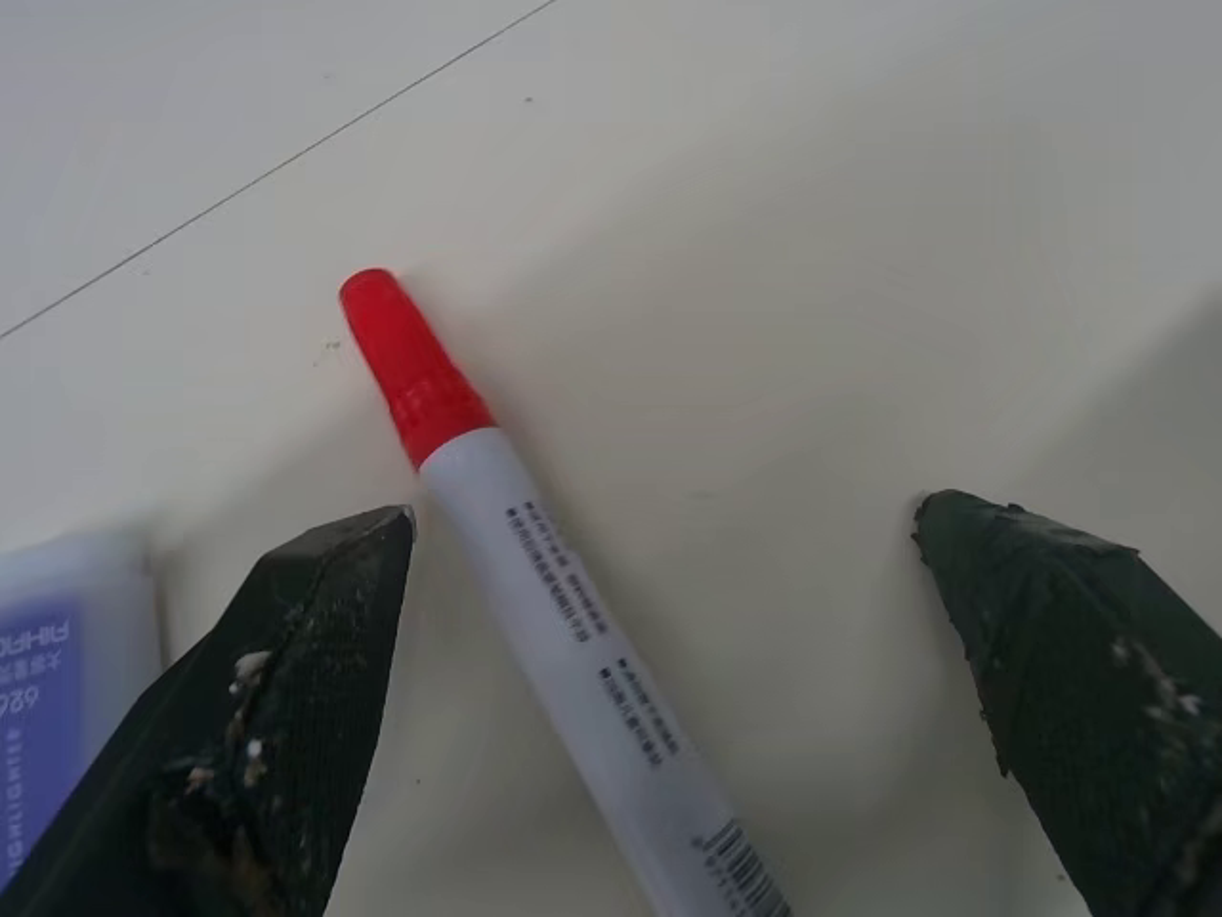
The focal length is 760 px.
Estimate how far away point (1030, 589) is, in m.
0.076
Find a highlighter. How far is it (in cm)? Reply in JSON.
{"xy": [48, 660], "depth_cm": 10.3}
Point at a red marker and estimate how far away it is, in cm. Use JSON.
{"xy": [556, 633], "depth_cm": 9.7}
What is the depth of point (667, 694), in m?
0.106
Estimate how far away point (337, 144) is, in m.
0.153
